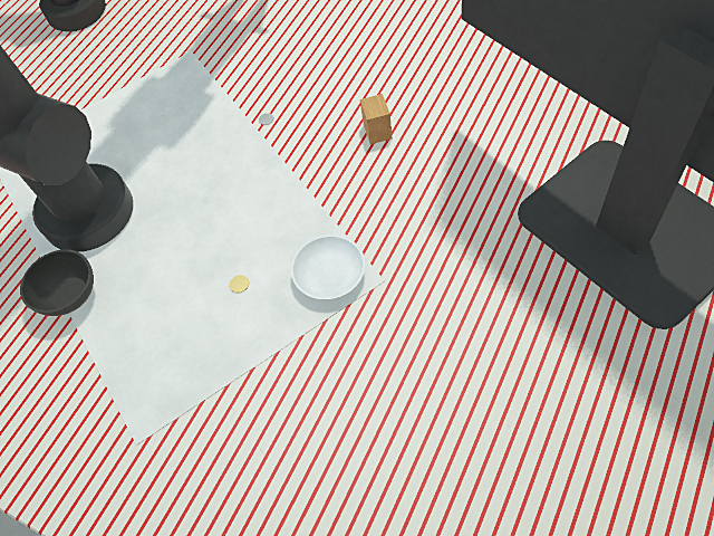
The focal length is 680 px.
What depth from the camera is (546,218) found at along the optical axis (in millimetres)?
797

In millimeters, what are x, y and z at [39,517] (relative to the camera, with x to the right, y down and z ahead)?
(-322, 253, 693)

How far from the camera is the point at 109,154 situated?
93.4cm

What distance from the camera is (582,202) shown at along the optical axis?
0.80 meters

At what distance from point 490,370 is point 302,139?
0.40m

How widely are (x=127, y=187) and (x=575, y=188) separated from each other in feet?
1.84

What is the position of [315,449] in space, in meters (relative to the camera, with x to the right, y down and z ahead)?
(-0.043, 0.185, 0.698)

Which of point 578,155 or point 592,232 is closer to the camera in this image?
point 592,232

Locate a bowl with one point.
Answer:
(57, 283)

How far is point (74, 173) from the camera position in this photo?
76.7 cm

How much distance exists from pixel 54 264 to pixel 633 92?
0.67 m

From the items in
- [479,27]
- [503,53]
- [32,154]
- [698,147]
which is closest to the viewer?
[698,147]

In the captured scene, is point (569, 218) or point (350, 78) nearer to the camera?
point (569, 218)

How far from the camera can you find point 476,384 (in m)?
0.71

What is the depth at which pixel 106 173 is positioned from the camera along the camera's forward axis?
0.87 meters

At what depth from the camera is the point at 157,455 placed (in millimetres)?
713

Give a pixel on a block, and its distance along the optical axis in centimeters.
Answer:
(376, 118), 85.7 centimeters

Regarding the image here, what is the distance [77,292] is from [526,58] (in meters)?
0.58

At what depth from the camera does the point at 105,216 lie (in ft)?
2.74
